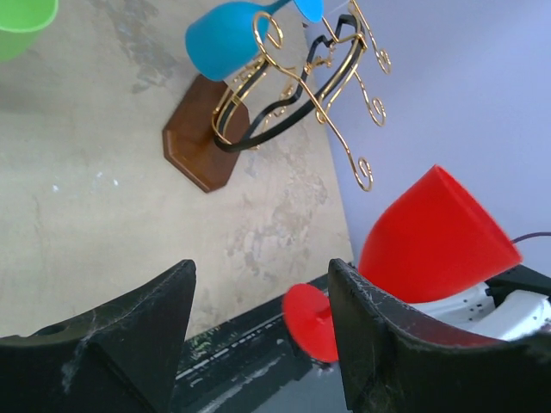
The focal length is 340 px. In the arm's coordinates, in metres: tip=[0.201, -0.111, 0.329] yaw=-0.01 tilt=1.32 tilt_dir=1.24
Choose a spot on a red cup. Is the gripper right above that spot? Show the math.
Red cup: pixel (435, 244)
Spot straight below the gripper: (25, 299)
Error right in the image ≈ 0.121 m
Error up in the image ≈ 0.025 m
Image right, in the arm's axes = (cos(yaw), sin(yaw)) = (cos(-0.01), sin(-0.01)) = (1.000, -0.010)
Image up, in the arm's axes = (-sin(yaw), cos(yaw)) = (0.010, 1.000)
Move = error right × image right + error up × image up = 0.121 × (1.000, -0.010) + 0.025 × (0.010, 1.000) = (0.121, 0.024) m
New position = tip + move = (0.201, -0.111) + (0.121, 0.024) = (0.322, -0.087) m
Distance to move = √(0.121² + 0.024²) = 0.123 m
Lined up (within 0.02 m)? 0.123 ≥ 0.02, so no
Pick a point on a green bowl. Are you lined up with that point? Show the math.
Green bowl: pixel (23, 17)
Spot straight below the gripper: (25, 299)
Error right in the image ≈ -0.081 m
Error up in the image ≈ 0.216 m
Image right, in the arm's axes = (cos(yaw), sin(yaw)) = (cos(-0.01), sin(-0.01)) = (1.000, -0.010)
Image up, in the arm's axes = (-sin(yaw), cos(yaw)) = (0.010, 1.000)
Move = error right × image right + error up × image up = -0.081 × (1.000, -0.010) + 0.216 × (0.010, 1.000) = (-0.079, 0.217) m
New position = tip + move = (0.201, -0.111) + (-0.079, 0.217) = (0.122, 0.106) m
Distance to move = √((-0.079)² + 0.217²) = 0.231 m
Lined up (within 0.02 m)? 0.231 ≥ 0.02, so no
